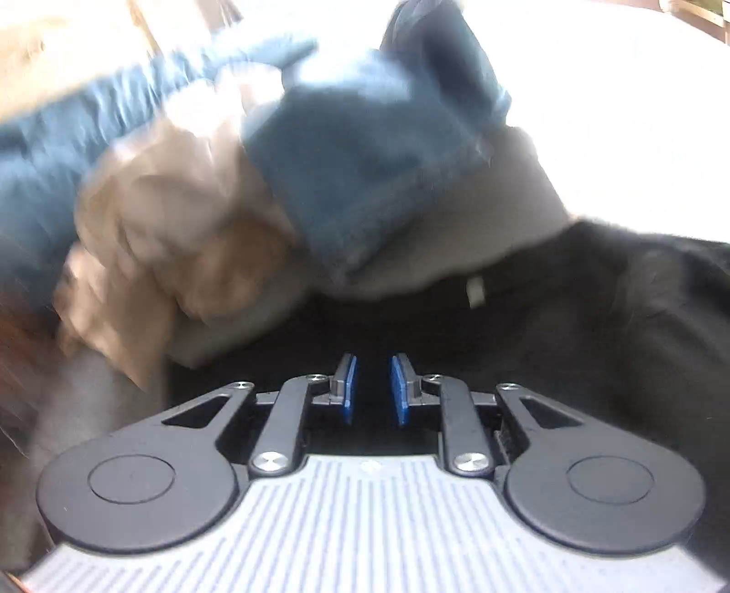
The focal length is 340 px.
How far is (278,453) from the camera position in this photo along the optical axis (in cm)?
6.4

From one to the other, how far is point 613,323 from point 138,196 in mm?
310

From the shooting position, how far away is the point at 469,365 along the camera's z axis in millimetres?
164

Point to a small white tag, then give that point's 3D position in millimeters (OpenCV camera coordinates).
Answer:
(476, 286), at (58, -7, 184)

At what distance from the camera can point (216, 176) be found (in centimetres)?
20.6

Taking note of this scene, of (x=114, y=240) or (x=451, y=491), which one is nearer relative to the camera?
(x=451, y=491)

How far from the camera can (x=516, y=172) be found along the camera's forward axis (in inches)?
9.16

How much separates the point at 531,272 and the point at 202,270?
23.8cm

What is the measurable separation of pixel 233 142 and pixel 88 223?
138 mm

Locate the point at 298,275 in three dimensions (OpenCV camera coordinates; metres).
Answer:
(-0.056, -0.019, 0.253)

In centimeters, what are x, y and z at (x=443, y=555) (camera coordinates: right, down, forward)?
(1.1, 3.9, 4.1)

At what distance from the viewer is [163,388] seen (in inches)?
9.43

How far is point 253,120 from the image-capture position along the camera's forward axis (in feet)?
0.657

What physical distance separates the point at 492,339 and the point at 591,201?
136mm

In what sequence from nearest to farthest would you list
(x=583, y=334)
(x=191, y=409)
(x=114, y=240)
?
(x=191, y=409) < (x=583, y=334) < (x=114, y=240)

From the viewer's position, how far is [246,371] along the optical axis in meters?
0.214

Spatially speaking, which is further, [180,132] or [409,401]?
[180,132]

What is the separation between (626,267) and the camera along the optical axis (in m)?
0.151
